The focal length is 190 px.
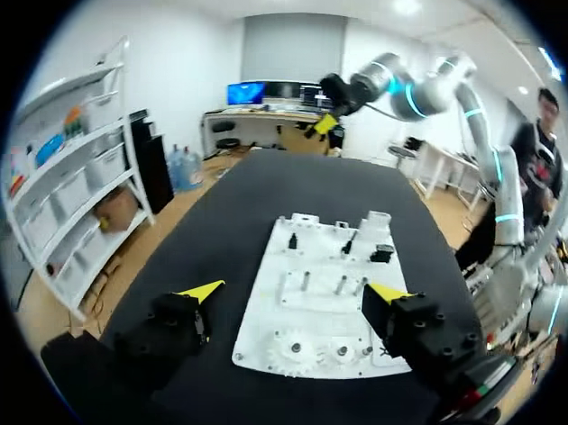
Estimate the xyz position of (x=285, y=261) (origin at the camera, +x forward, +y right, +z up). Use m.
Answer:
(0.313, 0.002, -0.083)

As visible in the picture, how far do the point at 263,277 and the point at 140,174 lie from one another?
1.60 meters

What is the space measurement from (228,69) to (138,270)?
309.5 centimetres

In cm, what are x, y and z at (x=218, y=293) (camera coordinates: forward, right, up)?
(9.2, -3.6, -4.4)

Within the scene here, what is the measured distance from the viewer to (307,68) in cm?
240.6

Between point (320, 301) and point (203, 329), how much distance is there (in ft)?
0.71

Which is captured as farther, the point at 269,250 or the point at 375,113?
the point at 375,113

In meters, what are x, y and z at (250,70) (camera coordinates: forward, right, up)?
(2.625, -0.629, 2.496)

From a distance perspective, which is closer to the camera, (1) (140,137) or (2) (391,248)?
(2) (391,248)

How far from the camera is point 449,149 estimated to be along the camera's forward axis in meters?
1.68

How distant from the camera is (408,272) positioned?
291 mm

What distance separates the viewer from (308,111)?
8.348ft

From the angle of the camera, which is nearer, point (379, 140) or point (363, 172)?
point (363, 172)

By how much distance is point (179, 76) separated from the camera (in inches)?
63.00

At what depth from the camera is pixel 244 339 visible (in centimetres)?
19.9

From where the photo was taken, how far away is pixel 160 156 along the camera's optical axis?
143.2 centimetres

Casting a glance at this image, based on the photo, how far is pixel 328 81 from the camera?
0.34 meters

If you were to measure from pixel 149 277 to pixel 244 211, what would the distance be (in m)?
0.26

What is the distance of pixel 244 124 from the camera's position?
291.7 centimetres

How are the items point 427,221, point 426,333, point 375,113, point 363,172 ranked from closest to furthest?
point 426,333 < point 427,221 < point 363,172 < point 375,113

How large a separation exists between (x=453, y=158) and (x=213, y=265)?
2.48m

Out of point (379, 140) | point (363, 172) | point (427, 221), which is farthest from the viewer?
point (379, 140)

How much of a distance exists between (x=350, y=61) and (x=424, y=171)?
200.3 cm
